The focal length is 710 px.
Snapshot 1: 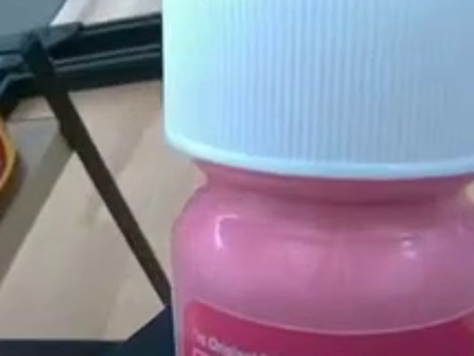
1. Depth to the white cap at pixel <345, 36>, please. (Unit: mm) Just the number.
62
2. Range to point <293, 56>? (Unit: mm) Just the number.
64
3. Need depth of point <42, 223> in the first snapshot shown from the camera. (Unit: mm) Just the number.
461
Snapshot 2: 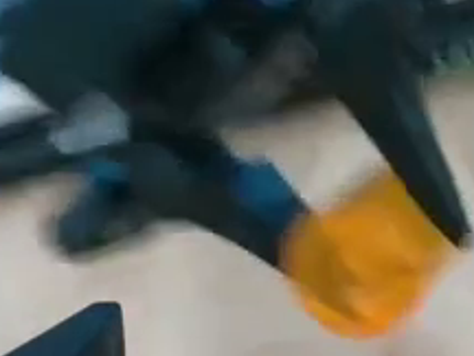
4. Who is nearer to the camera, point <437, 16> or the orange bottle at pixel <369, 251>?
orange bottle at pixel <369, 251>
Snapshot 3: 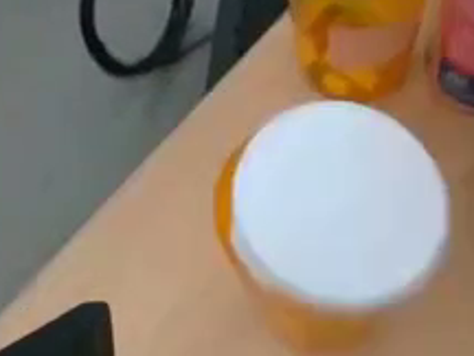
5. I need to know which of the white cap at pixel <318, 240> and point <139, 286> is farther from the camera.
point <139, 286>
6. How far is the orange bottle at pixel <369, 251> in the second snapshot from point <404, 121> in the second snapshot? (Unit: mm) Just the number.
40
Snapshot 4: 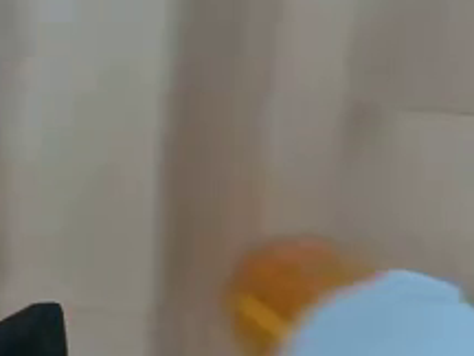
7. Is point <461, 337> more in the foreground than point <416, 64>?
Yes.
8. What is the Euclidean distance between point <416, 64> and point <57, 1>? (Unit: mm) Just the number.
91
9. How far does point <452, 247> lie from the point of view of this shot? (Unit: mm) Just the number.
194
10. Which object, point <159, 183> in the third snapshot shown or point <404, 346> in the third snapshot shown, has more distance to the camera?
point <159, 183> in the third snapshot shown
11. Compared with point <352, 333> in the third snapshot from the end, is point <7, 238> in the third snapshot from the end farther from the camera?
Yes.
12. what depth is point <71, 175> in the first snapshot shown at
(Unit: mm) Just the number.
493
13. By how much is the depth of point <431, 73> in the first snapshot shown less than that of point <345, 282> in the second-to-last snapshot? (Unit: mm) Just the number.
74
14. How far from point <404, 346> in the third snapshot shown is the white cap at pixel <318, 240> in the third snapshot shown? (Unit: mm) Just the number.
72
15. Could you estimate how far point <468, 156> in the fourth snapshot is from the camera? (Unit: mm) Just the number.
192
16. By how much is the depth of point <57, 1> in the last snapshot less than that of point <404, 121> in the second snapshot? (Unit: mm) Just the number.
42
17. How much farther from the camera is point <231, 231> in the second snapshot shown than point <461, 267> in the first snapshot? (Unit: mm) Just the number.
165
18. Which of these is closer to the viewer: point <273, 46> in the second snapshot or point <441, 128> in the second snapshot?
point <273, 46> in the second snapshot
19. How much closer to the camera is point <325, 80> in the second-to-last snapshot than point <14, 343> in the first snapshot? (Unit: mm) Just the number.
160
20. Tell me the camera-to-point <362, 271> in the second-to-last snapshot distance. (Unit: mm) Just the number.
139
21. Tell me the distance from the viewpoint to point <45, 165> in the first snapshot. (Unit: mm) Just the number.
243
